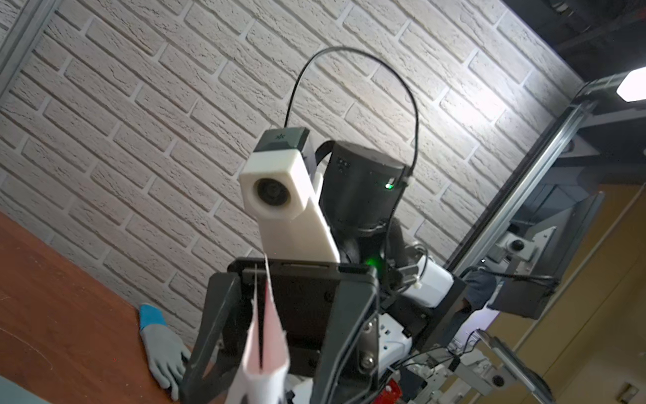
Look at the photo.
Please estimate how far pixel (146, 200) lies from pixel (278, 78). (in metres) 0.377 m
What distance separates pixel (13, 26) from pixel (473, 98) (metres)? 0.966 m
What distance is pixel (13, 26) from the camera at (metres)? 0.583 m
